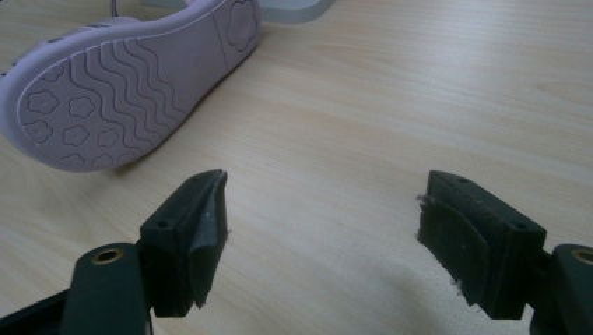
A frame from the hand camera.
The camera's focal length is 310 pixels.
Seen from the camera, the spot at pixel [151, 180] lies at a depth of 177 millimeters.
The camera sees the spot at pixel [368, 102] at a depth of 187 millimeters.
In this image, the depth of the spot at pixel [382, 203] is roughly 144 millimeters.
Measured from the camera, the spot at pixel [386, 92] is 189 millimeters away.
The vector from the spot at pixel [83, 102] to the spot at pixel [368, 102] has a length of 153 millimeters.
A string stretched from the spot at pixel [151, 180] to the spot at pixel [382, 203] would measure 130 millimeters.
The Euclidean distance from the spot at pixel [113, 173] to the spot at pixel [386, 92] measures 175 millimeters.
